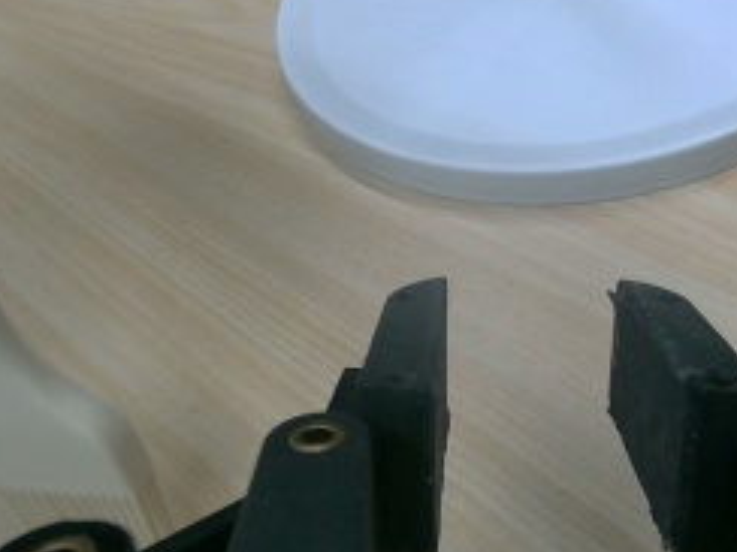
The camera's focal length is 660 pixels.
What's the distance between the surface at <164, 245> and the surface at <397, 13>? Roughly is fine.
4 inches
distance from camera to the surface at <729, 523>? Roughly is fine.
3 inches
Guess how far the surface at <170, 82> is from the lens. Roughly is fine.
11 inches
